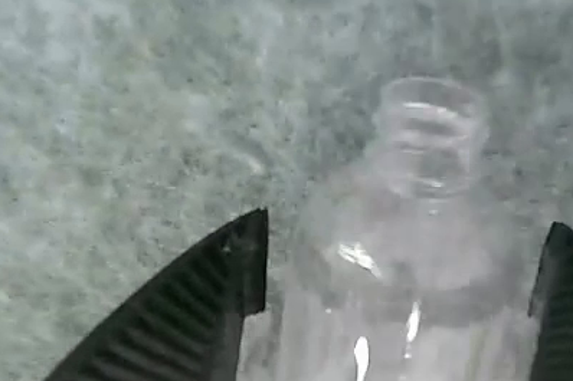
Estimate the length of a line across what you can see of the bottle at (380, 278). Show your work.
Actual size ≈ 4.9 cm
Opposite edges: (289, 270), (519, 291)
Apparent size = sqrt((519 - 289)^2 + (291 - 270)^2) = 231 px
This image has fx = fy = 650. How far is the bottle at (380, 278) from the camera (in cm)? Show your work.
Depth = focal length * actual size / apparent size = 650 * 4.9 / 231 = 13.8 cm
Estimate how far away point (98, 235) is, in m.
0.145
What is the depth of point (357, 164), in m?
0.135
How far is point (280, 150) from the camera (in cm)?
13.6
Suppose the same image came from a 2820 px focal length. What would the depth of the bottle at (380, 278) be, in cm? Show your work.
Depth = focal length * actual size / apparent size = 2820 * 4.9 / 231 = 59.8 cm
